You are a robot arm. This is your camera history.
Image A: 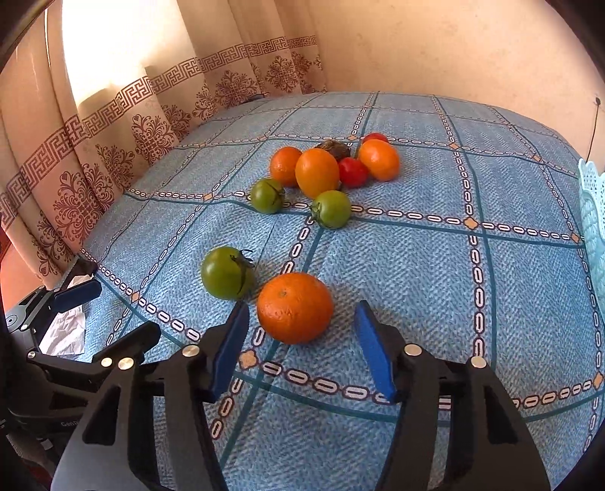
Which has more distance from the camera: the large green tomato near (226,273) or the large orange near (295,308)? The farther one is the large green tomato.
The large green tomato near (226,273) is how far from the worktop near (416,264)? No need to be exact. 12 cm or so.
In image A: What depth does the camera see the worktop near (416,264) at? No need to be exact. I'd estimate 13 cm.
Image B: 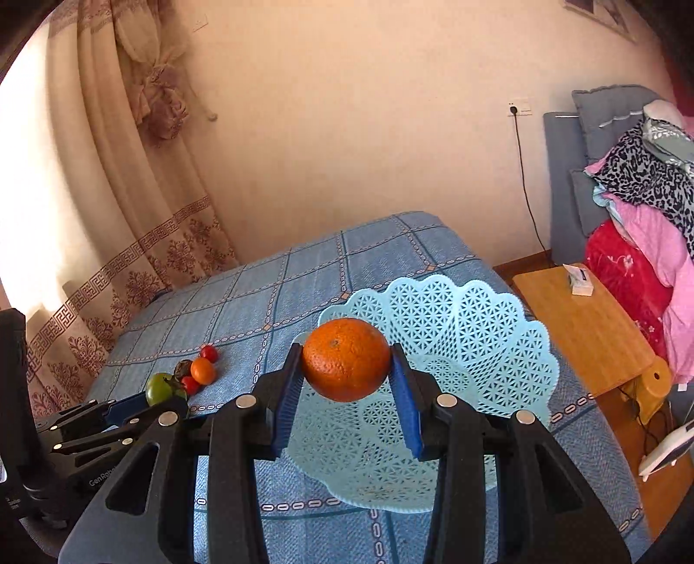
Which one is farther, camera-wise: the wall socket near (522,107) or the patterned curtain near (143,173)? The wall socket, I'd say.
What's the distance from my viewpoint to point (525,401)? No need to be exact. It's roughly 14 cm from the lens.
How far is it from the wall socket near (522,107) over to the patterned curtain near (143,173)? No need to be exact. ~162 cm
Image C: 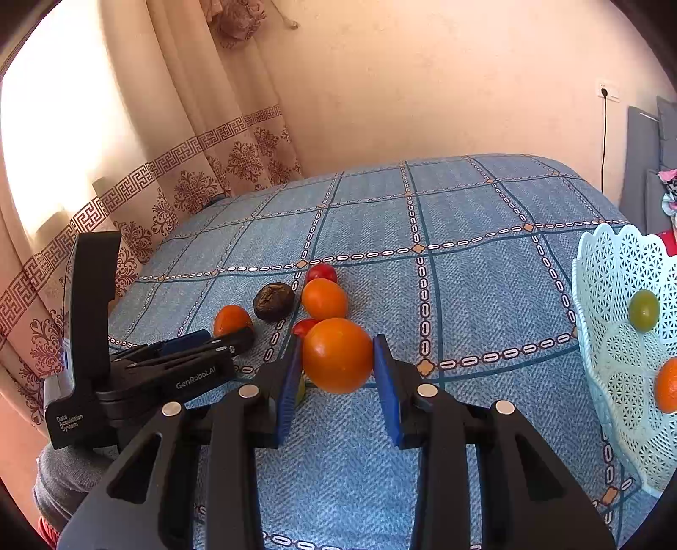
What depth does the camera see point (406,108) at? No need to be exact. It's about 83 cm away.
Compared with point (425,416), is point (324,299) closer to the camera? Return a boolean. False
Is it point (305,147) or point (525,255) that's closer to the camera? The closer one is point (525,255).
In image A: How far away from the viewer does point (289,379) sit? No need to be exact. Point (289,379) sits about 11 cm away.
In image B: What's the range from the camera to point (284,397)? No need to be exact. Somewhere near 8 cm.
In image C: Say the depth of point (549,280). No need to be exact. About 17 cm from the camera.
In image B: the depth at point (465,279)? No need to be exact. Somewhere near 32 cm.
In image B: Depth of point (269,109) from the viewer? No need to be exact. I'd estimate 92 cm.
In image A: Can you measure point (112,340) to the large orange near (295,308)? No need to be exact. I'd say 17 cm.
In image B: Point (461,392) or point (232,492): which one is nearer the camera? Going with point (232,492).
